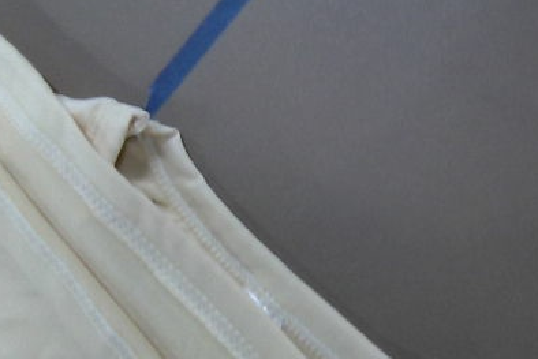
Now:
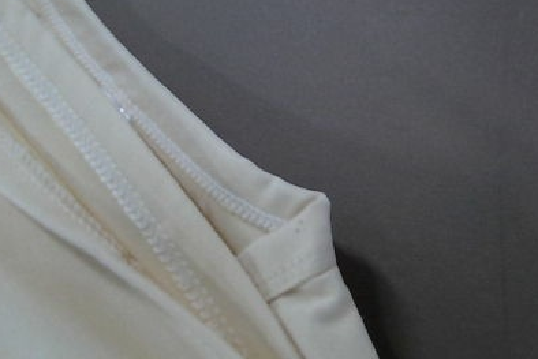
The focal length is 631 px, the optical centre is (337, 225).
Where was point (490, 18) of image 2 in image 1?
out of view
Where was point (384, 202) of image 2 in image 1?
out of view
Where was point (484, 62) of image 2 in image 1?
out of view
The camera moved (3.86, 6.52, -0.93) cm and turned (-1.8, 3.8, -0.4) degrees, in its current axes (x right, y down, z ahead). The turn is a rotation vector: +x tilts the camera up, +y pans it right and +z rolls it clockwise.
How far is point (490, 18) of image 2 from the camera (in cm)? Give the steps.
Same point in image 1: out of view, so can't triangulate
Depth by eye ≈ 20.2 cm
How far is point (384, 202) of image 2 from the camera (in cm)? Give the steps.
Same point in image 1: out of view, so can't triangulate
Depth by eye ≈ 20.7 cm
